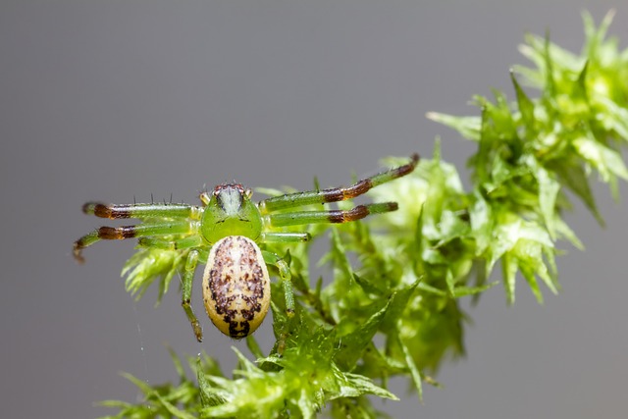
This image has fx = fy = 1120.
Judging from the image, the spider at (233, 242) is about 1.1cm long.
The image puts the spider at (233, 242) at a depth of 3.9cm.
